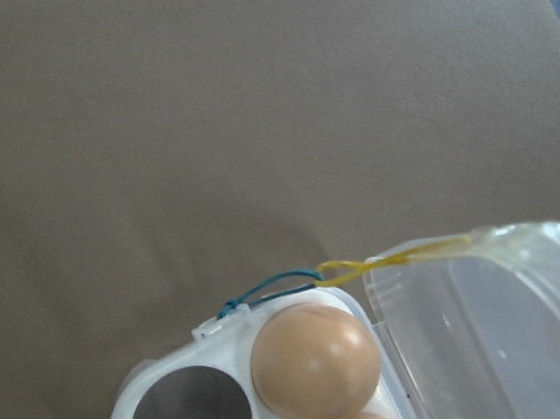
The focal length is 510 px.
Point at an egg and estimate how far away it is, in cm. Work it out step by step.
Pixel: (316, 361)
Endpoints: (253, 348), (377, 382)
Span in pixels = √((377 - 253)² + (382 - 348)²) = 129 px
Physical span ≈ 4.3 cm
Depth = focal length × physical span / span in pixels = 510 × 4.3 / 129 = 17.0 cm
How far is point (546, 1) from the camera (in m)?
0.292
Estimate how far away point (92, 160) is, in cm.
20.4
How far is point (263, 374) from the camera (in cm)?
17.4
